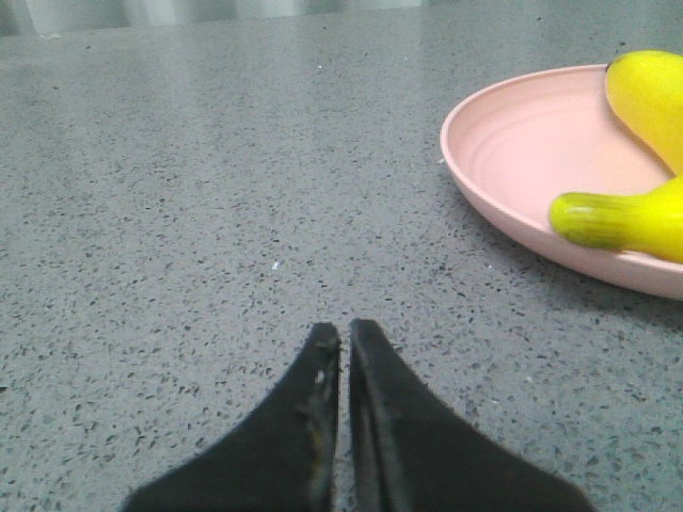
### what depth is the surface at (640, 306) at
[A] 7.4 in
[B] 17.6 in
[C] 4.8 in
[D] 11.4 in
A

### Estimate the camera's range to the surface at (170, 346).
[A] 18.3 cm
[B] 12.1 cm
A

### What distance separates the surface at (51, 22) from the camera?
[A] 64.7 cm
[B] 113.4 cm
A

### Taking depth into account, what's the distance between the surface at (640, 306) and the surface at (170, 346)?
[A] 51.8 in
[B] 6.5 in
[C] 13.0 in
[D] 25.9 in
B

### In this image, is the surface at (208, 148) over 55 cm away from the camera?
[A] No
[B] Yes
A

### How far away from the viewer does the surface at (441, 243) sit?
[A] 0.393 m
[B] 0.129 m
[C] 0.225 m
C

